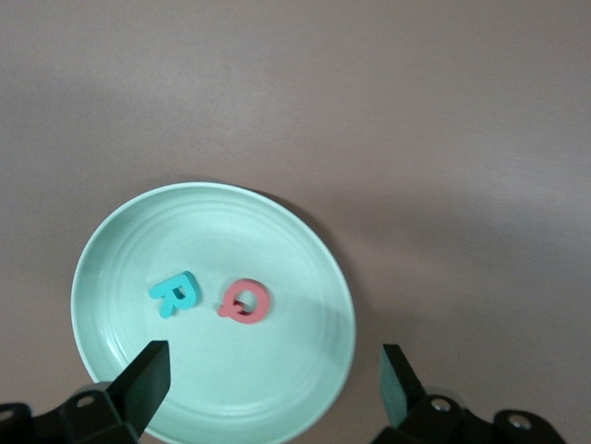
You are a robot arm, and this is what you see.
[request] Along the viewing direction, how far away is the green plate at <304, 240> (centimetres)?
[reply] 23.9
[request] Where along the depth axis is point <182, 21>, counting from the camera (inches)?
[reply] 9.3
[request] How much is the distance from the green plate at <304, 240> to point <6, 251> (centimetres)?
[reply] 23.7
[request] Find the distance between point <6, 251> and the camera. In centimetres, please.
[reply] 27.9
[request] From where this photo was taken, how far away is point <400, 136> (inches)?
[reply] 9.3
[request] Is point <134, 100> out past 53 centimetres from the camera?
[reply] nope
